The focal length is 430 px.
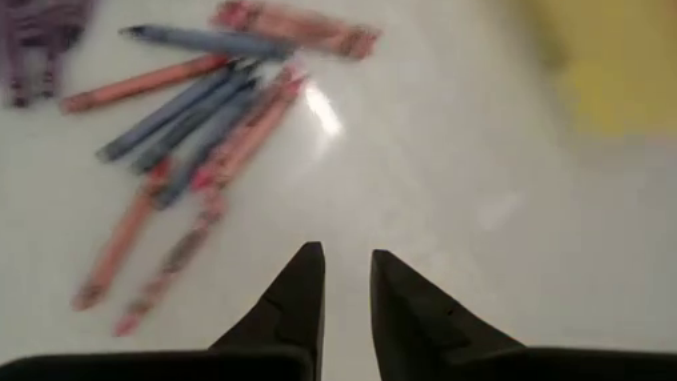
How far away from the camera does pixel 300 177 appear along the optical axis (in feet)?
0.835

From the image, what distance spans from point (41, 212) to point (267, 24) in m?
0.163

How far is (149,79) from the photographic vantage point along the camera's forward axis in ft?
0.754

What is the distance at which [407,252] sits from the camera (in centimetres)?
26.8

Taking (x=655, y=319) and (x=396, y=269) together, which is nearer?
(x=396, y=269)

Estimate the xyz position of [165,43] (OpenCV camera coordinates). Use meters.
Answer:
(-0.098, -0.084, 0.240)

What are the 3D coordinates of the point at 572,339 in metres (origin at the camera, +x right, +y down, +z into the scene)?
(0.153, 0.098, 0.294)

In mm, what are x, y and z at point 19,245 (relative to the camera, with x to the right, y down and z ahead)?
(-166, 29, 211)

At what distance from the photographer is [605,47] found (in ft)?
1.030

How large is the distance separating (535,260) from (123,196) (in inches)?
10.10

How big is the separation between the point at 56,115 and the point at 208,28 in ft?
0.316

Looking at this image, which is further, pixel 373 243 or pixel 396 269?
pixel 373 243

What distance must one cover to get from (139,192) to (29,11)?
0.369ft

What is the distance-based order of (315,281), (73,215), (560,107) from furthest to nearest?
(560,107)
(73,215)
(315,281)

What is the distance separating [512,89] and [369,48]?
0.332ft

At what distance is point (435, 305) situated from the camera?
0.076 m

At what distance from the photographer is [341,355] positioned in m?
0.252

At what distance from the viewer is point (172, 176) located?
0.755 feet

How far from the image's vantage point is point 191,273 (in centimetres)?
23.3

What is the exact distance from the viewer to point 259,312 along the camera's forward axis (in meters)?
0.070

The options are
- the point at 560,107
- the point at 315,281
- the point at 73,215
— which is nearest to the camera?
the point at 315,281

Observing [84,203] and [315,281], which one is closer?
[315,281]

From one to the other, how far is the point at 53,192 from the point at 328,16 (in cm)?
18.7
